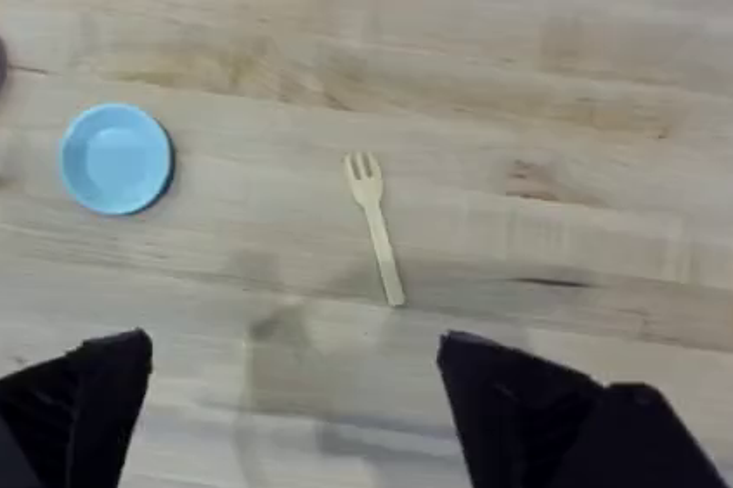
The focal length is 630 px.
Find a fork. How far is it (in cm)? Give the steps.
Position in the image: (375, 225)
Opposite edges: (357, 152), (401, 306)
Size in pixels = sqrt((401 - 357)**2 + (306 - 152)**2) = 160 px
Actual size ~ 11.5 cm
Depth = focal length * actual size / size in pixels = 630 * 11.5 / 160 = 45.3 cm
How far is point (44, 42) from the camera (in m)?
0.46
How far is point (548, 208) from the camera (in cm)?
46.1
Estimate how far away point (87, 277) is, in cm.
46.1
